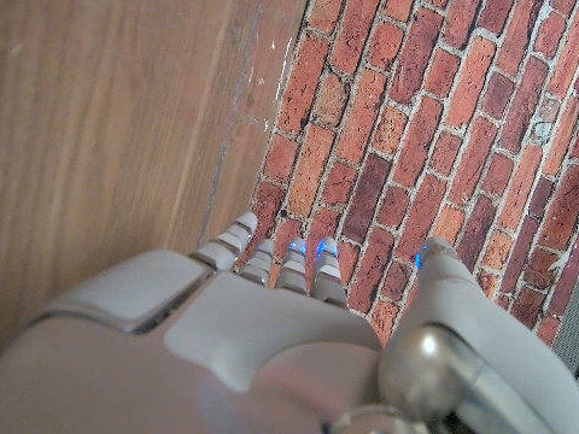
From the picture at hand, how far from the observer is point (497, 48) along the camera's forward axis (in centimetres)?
54.8

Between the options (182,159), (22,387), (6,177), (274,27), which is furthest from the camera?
(274,27)

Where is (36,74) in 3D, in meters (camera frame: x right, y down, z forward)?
(-0.091, -0.048, 0.109)

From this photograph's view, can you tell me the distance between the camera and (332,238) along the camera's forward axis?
59.4 cm

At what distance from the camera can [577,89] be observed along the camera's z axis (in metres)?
0.56

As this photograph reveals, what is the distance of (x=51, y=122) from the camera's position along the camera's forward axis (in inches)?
4.70

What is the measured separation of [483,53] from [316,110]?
380 mm

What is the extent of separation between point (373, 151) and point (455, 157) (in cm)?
18.8

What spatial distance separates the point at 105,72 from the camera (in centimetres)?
13.8

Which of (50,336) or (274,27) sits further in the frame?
(274,27)

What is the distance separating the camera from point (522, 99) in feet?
1.83

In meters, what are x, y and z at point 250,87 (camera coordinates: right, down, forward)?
(-0.048, -0.153, 0.357)

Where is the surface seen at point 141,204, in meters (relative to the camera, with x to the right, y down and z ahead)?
(-0.101, -0.008, 0.199)

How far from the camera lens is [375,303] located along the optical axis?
1.978 ft

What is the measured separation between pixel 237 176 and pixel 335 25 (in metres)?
0.38

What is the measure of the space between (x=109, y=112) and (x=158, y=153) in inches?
2.12

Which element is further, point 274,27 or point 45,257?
point 274,27

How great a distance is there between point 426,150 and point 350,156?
17.0 centimetres

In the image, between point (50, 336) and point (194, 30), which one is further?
point (194, 30)

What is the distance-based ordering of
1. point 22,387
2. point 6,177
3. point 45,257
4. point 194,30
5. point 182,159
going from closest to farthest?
1. point 22,387
2. point 6,177
3. point 45,257
4. point 194,30
5. point 182,159

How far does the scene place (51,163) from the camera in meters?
0.12

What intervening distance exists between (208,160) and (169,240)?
0.09 meters

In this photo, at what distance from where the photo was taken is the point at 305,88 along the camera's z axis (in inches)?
22.33
